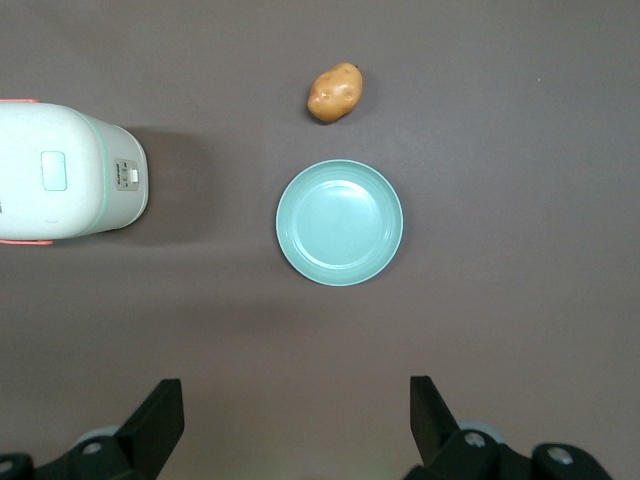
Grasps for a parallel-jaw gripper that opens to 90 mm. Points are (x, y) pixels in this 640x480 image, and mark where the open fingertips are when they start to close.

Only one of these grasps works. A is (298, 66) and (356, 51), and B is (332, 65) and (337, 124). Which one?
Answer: B

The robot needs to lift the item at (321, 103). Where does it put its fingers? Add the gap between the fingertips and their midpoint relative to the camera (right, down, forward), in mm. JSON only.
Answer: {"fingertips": [[322, 69], [349, 120]], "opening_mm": 86, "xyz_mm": [17, -220, 583]}

